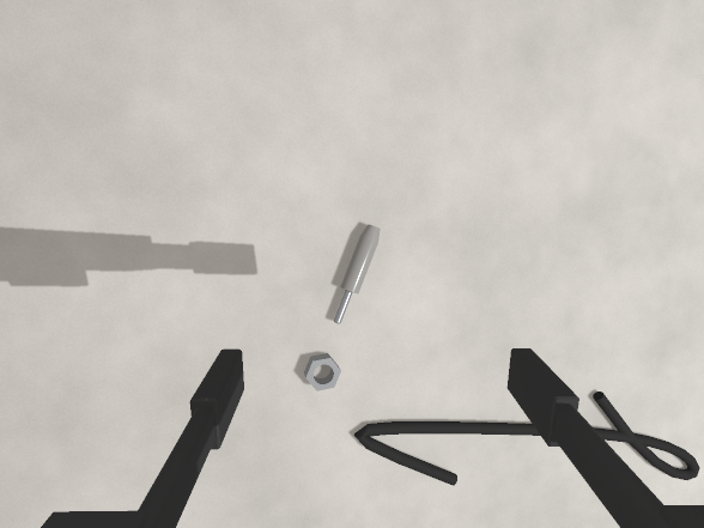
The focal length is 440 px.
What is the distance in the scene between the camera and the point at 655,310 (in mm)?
276

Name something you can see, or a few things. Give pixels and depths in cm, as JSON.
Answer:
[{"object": "nut", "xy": [326, 381], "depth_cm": 22.8}, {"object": "plug", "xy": [358, 267], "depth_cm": 22.0}]

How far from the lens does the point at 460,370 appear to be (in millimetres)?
250

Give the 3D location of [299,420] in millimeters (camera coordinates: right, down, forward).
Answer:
(-28, 83, 233)

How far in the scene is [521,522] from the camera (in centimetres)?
27.1

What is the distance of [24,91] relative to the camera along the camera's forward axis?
0.19 metres

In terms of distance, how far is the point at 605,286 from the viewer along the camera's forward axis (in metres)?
0.27

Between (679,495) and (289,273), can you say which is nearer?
(289,273)

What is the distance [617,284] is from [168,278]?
0.26 meters

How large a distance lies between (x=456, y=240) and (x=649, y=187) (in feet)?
0.42

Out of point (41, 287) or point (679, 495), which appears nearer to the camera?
point (41, 287)

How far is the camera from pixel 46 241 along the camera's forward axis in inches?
7.76

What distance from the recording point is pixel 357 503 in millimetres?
245

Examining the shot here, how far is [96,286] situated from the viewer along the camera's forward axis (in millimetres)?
204

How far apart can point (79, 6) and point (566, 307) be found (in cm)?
29.0

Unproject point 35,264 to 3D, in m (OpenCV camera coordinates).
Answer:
(-0.142, 0.000, 0.197)

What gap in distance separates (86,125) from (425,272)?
0.581 feet
